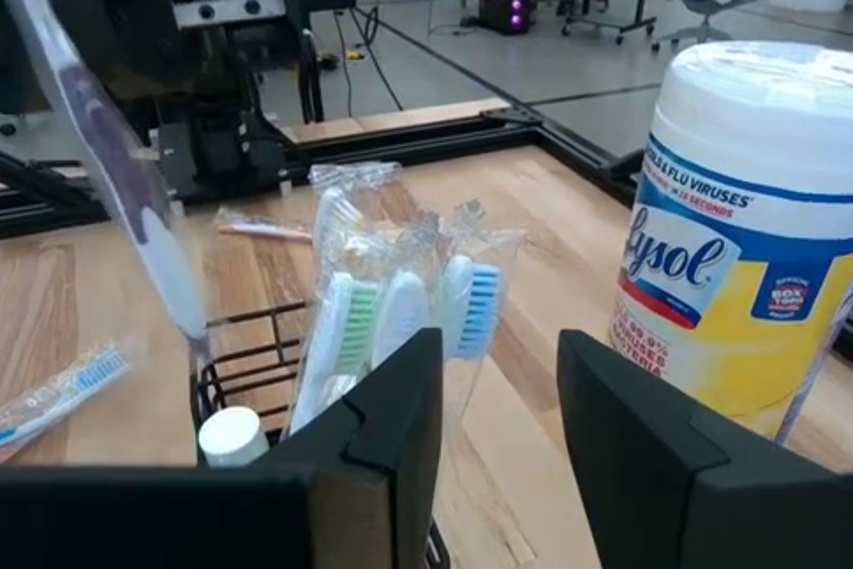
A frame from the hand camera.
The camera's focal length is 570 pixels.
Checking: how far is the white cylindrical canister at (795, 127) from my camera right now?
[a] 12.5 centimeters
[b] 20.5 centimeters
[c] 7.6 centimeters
b

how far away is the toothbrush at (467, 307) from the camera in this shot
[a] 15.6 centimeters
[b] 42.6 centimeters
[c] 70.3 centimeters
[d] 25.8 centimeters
a

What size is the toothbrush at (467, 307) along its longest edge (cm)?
2.8 centimeters

